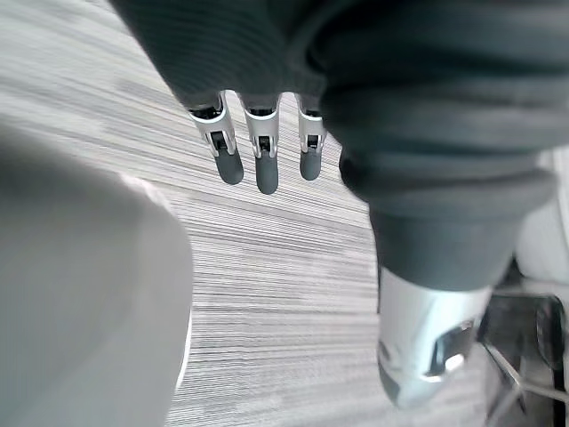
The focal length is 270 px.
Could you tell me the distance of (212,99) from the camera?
0.098m

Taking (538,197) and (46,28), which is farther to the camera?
(46,28)

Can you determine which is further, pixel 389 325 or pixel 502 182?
pixel 389 325

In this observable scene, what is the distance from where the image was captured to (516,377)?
96.6cm

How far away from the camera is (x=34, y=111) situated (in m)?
0.436

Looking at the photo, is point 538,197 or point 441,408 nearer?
point 538,197

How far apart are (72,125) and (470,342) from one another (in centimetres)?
60.6

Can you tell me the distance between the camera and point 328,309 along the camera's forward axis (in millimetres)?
689

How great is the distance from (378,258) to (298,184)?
24.47 inches

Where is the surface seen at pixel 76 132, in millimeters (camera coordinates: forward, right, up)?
(461, -368, 152)

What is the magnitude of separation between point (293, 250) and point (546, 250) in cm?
79.0

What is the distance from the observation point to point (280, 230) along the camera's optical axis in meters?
0.649

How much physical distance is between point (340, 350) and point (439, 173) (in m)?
0.734

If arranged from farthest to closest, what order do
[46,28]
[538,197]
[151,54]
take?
1. [46,28]
2. [151,54]
3. [538,197]

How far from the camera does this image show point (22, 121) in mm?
427

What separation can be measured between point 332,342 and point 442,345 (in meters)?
0.671

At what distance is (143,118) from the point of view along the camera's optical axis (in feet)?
1.689

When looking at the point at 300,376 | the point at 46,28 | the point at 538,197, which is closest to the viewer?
the point at 538,197

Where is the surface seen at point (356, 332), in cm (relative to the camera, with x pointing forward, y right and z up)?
(72.2, 17.4, -29.6)

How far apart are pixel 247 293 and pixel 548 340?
1.429 metres

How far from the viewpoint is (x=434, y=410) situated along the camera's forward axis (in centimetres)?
83.2

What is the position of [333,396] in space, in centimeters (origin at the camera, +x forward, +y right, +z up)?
(66.9, 10.4, -43.3)

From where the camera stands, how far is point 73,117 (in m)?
0.461
